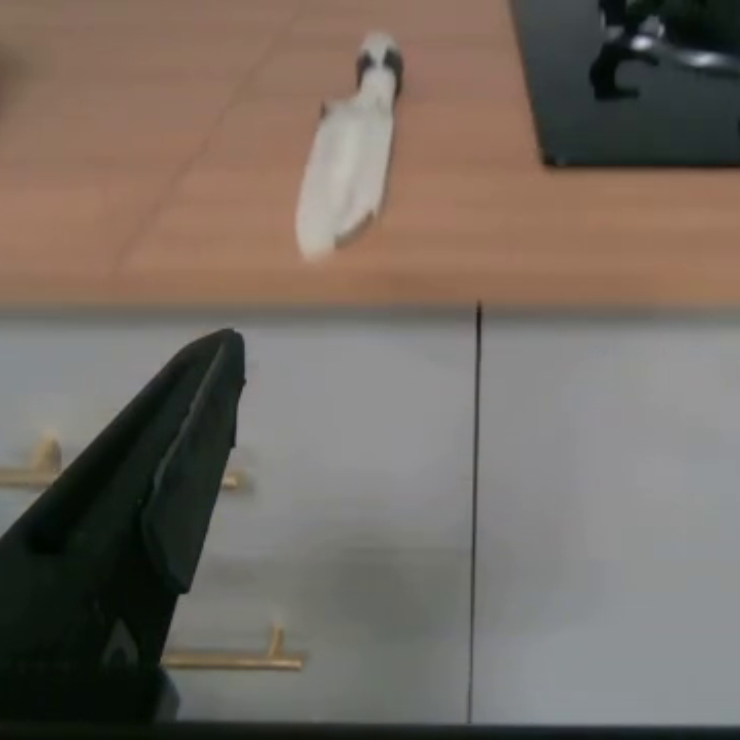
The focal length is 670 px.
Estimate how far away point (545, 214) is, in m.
0.306
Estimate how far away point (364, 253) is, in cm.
28.5
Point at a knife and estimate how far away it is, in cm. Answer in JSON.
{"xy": [350, 169], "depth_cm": 31.5}
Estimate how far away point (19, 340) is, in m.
0.322
